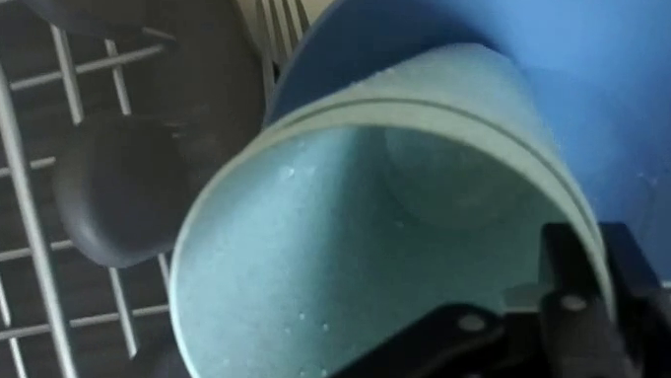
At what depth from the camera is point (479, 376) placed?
0.11m

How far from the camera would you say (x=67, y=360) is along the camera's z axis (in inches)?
8.32

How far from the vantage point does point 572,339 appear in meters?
0.11

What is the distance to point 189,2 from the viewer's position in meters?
0.28

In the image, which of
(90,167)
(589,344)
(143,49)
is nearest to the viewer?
(589,344)

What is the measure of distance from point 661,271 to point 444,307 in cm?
16.0

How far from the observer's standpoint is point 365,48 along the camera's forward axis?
0.24 meters

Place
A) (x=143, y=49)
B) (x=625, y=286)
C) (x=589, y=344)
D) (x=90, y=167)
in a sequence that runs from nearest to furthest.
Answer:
(x=589, y=344) → (x=625, y=286) → (x=90, y=167) → (x=143, y=49)

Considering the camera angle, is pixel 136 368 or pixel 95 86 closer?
pixel 136 368

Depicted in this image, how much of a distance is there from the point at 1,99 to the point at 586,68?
0.18 m

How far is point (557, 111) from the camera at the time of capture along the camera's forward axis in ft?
0.88

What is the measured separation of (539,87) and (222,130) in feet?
0.39

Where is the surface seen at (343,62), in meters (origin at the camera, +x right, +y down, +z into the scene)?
(0.003, -0.042, 0.243)

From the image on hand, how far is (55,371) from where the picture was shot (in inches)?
12.56

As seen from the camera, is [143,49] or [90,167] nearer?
[90,167]

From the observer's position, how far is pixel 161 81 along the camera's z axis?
10.96 inches

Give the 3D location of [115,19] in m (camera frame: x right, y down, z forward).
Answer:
(-0.054, -0.043, 0.193)

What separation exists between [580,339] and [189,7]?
21.4 centimetres

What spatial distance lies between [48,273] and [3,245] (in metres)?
0.12

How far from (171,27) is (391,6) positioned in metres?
0.09

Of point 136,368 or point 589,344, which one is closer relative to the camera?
point 589,344

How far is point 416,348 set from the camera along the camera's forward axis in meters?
0.11

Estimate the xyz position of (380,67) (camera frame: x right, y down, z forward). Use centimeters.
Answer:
(1.6, -4.2, 25.2)
